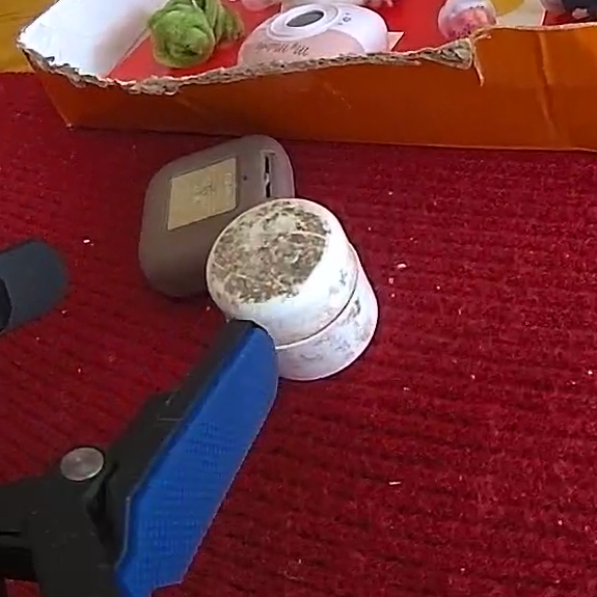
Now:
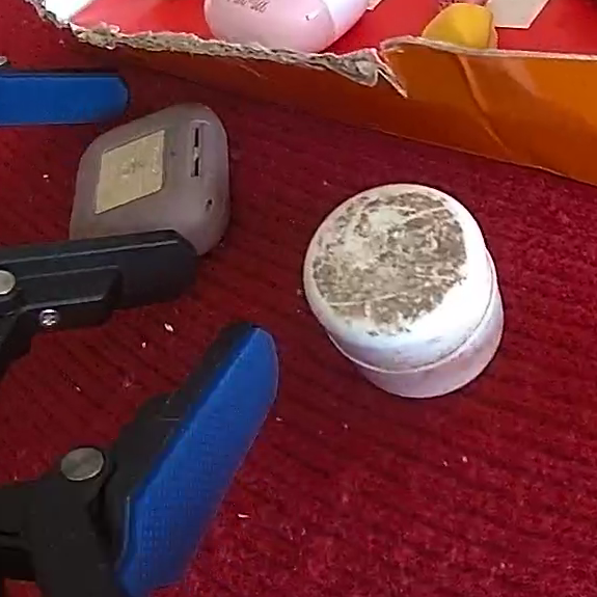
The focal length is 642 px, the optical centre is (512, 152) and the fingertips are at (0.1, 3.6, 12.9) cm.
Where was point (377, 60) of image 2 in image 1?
[469, 47]
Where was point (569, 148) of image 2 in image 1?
out of view
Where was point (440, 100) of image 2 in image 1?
[508, 83]
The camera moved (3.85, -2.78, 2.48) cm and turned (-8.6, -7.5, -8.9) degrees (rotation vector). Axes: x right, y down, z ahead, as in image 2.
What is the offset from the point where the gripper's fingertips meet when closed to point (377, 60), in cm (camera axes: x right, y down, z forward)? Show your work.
Match in image 1: (469, 47)
Lens distortion: small
Without the rotation = (469, 47) rotated by (8.6, 7.5, 8.9) degrees = (578, -54)
Parallax in x = 578 − 377 = 201 px
Pixels from centre = 578 − 512 = 66 px
Depth = (focal length × move right − pixels from centre × move ahead) ÷ parallax = (642 × 3.85 − 66 × 2.48) ÷ 201 = (2471.7 − 163.68) ÷ 201 = 2308.02 ÷ 201 = 11.5 cm
Right of the camera = (x − centre x) × depth ÷ focal length = (377 − 512) × 11.5 ÷ 642 = -2.4 cm
Down from the camera = (y − centre y) × depth ÷ focal length = (60 − 152) × 11.5 ÷ 642 = -1.6 cm
Offset = (right, down, depth) − fingertips = (-2.4, -1.6, 11.5) − (0.1, 3.6, 12.9) = (-2.5, -5.2, -1.4) cm
Would the fingertips close on that exact spot? no
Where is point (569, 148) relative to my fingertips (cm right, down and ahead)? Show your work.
Match in image 1: out of view, so can't triangulate
Depth by eye ≈ 13.4 cm
Right of the camera = (x − centre x) × depth ÷ focal length = (569 − 512) × 13.4 ÷ 642 = 1.2 cm
Down from the camera = (y − centre y) × depth ÷ focal length = (148 − 152) × 13.4 ÷ 642 = -0.1 cm
Offset = (right, down, depth) − fingertips = (1.2, -0.1, 13.4) − (0.1, 3.6, 12.9) = (1.1, -3.7, 0.5) cm
Would the fingertips close on that exact spot? no
